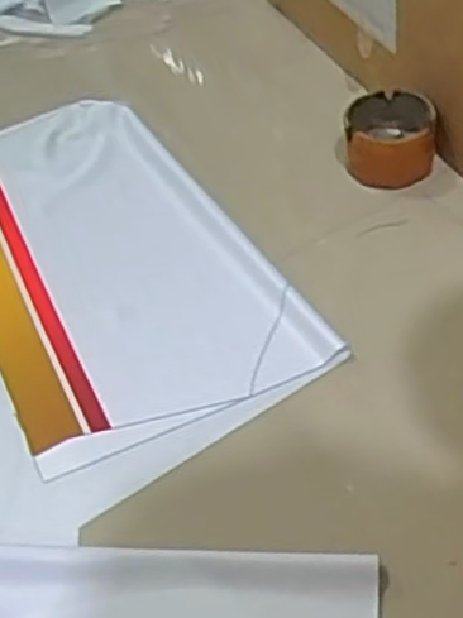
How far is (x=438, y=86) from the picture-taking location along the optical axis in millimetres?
793

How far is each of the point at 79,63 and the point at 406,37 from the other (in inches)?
15.46

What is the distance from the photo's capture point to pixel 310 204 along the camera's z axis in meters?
1.051

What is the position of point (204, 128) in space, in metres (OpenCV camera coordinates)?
(-0.029, -0.206, 1.101)

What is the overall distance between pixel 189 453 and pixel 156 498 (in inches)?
1.80

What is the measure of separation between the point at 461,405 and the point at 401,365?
57mm

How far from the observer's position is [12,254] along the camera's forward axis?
0.801 m

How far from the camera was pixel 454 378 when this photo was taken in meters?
0.641

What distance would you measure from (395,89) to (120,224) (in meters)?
0.275

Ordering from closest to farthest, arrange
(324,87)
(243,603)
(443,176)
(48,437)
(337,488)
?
(243,603)
(337,488)
(48,437)
(443,176)
(324,87)

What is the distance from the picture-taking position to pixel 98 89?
3.532 feet

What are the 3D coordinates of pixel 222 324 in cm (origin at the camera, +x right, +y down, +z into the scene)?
(-0.7, 1.4, 72.7)

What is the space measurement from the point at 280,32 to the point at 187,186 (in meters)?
0.305

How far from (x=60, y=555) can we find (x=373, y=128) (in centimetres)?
48.1

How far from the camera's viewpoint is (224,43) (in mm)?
1071

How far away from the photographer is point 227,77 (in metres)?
1.080

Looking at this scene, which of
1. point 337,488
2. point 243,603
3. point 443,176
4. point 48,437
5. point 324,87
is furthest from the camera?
point 324,87

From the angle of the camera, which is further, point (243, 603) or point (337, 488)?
point (337, 488)

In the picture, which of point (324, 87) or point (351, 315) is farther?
point (324, 87)

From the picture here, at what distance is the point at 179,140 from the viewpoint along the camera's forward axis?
43.50 inches

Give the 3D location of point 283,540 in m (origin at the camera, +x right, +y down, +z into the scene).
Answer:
(0.033, 0.149, 0.563)

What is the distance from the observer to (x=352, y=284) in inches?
28.36

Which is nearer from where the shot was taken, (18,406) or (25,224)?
(18,406)
